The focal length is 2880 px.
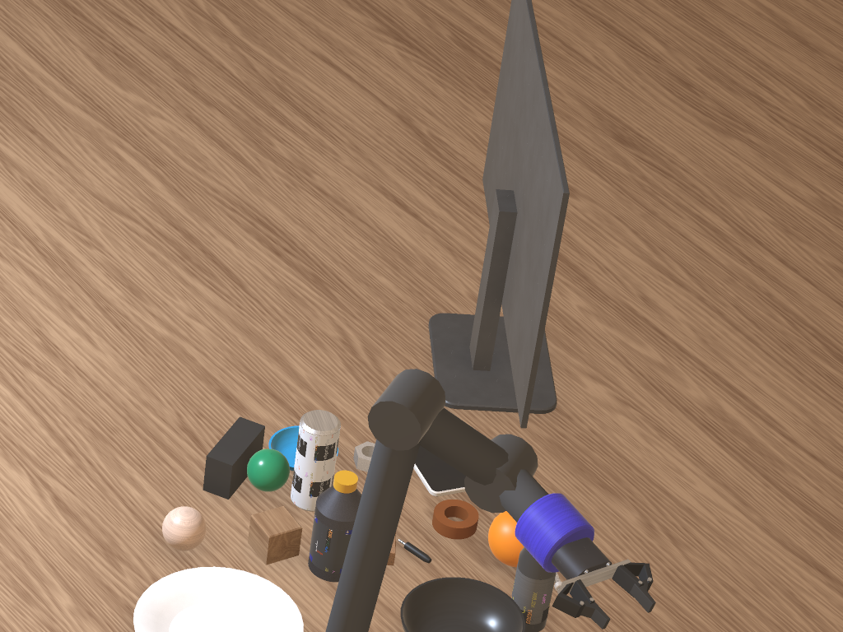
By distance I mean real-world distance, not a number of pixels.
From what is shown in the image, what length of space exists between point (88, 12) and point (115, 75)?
0.20 metres

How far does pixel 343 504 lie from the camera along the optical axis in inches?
142.31

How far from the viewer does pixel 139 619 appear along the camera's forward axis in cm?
353.8

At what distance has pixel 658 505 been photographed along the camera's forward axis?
3.88m

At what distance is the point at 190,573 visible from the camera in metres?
3.62

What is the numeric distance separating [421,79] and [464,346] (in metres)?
0.76

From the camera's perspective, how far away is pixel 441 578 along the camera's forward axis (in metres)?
3.63

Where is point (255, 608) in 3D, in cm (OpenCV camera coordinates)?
(-20.8, 36.6, 360.2)

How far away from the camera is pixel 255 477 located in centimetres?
377.4

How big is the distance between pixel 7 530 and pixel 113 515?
139 millimetres

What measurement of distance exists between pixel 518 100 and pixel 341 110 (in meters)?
0.69

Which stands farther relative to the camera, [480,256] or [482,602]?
[480,256]

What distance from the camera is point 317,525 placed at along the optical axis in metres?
3.64

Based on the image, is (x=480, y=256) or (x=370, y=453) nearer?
(x=370, y=453)

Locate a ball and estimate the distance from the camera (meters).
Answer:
[267,470], 3.768 meters

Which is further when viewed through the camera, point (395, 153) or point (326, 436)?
point (395, 153)

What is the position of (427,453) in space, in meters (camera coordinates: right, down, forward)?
(0.008, 0.186, 3.901)

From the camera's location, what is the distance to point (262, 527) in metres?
3.67

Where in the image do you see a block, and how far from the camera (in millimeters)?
[232,457], 3761 millimeters
